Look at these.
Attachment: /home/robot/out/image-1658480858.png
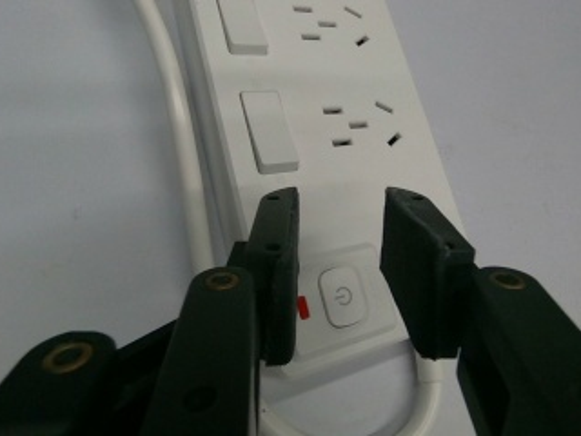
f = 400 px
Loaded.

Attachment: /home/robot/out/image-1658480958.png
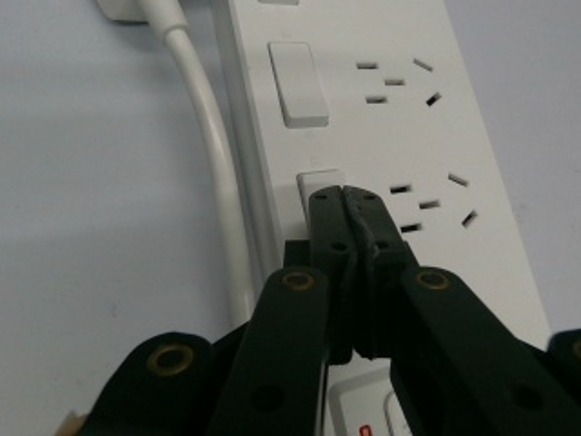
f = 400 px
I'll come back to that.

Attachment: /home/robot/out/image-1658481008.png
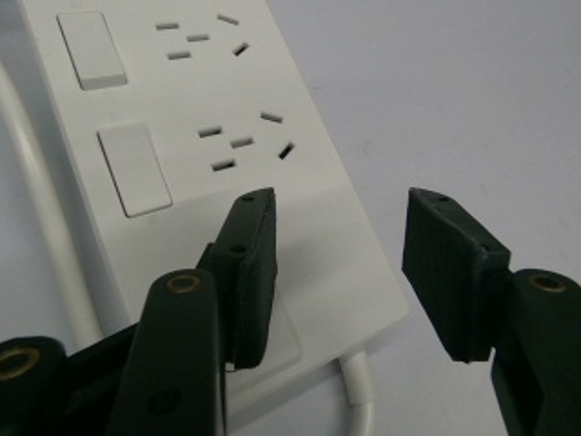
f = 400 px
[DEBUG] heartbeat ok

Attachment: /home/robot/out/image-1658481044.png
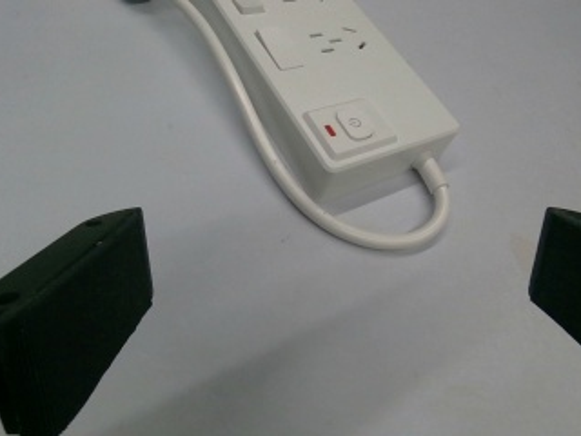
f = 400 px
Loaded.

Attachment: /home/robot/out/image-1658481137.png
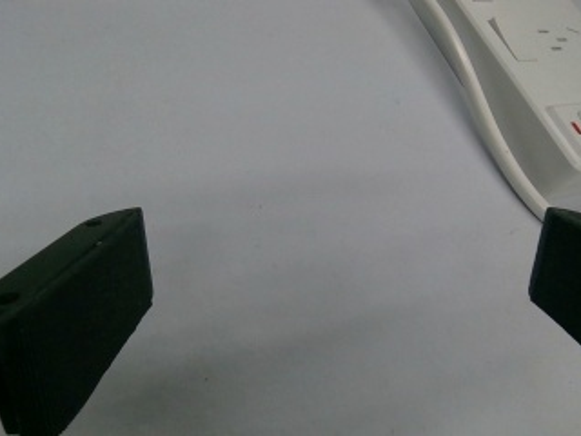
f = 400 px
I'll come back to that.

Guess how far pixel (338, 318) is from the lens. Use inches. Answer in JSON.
{"answer_in": 5.2}
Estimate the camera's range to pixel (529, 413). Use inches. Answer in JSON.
{"answer_in": 4.9}
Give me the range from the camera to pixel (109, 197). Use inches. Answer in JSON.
{"answer_in": 5.4}
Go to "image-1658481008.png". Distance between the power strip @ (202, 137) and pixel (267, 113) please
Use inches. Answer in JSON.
{"answer_in": 1.0}
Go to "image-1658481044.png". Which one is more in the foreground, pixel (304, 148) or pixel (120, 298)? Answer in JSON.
{"answer": "pixel (120, 298)"}
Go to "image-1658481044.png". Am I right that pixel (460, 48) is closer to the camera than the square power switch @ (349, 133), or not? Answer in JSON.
{"answer": false}
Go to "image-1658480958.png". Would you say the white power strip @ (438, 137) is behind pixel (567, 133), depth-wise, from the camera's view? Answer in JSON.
{"answer": false}
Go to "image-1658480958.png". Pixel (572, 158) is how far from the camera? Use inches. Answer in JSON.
{"answer_in": 7.1}
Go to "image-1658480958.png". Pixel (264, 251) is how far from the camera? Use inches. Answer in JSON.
{"answer_in": 4.6}
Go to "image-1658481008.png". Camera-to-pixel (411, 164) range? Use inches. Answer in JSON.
{"answer_in": 7.3}
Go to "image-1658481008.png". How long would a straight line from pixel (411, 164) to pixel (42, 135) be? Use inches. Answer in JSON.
{"answer_in": 5.9}
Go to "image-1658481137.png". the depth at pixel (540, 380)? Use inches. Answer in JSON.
{"answer_in": 5.2}
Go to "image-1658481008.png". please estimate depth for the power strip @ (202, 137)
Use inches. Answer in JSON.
{"answer_in": 5.2}
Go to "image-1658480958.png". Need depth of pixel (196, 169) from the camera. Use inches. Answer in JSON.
{"answer_in": 5.2}
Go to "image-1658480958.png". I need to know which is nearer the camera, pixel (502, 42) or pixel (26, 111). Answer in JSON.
{"answer": "pixel (26, 111)"}
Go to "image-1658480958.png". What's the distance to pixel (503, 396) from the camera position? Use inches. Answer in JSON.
{"answer_in": 1.9}
